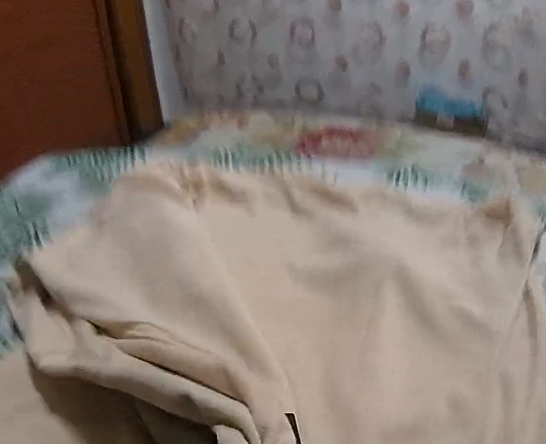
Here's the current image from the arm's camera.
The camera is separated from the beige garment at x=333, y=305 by 21.6 cm.
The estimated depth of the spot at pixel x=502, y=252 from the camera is 24.1 cm.
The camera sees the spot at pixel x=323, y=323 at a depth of 20.7 cm.
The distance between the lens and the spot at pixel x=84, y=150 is 126.3 cm.
